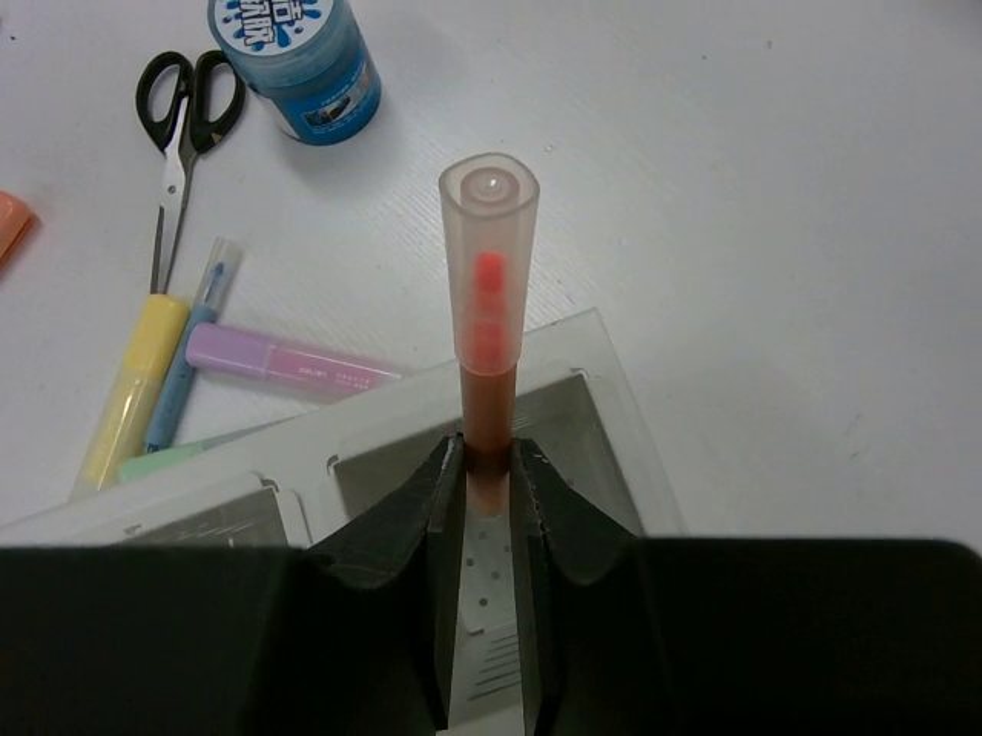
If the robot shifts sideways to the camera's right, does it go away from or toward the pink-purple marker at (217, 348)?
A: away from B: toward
A
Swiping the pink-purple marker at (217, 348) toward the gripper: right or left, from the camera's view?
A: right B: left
A
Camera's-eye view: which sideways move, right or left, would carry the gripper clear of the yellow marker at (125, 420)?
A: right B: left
A
